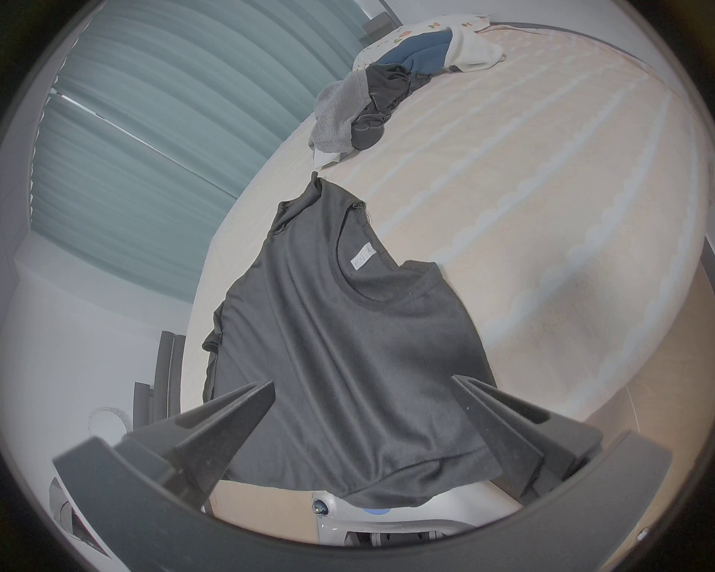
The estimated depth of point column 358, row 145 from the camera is 12.0 inches.
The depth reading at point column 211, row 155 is 40.4 inches.
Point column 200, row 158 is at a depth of 39.4 inches.
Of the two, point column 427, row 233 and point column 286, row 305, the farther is point column 286, row 305.
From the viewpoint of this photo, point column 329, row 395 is 6.9 inches away.
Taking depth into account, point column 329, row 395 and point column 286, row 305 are 5.9 inches apart.
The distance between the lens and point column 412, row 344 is 5.9 inches.
